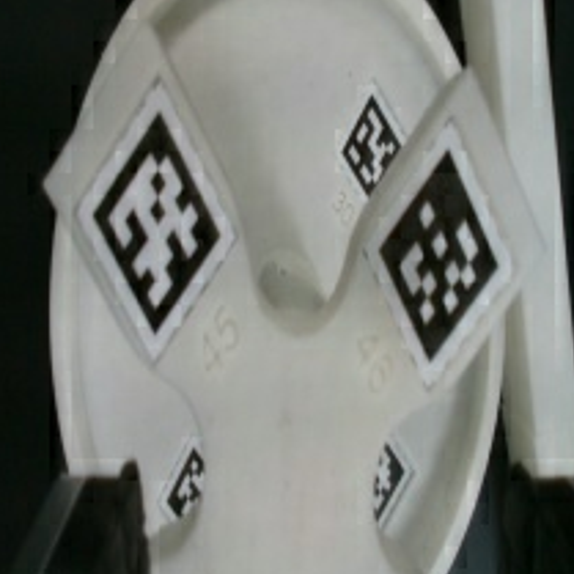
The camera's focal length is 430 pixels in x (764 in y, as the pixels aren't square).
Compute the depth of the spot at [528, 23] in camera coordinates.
17.5 centimeters
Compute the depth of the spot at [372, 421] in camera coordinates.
10.2 centimeters
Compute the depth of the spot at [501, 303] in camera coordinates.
10.1 centimeters
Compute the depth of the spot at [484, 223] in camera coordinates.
9.9 centimeters
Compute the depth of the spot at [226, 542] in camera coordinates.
10.5 centimeters
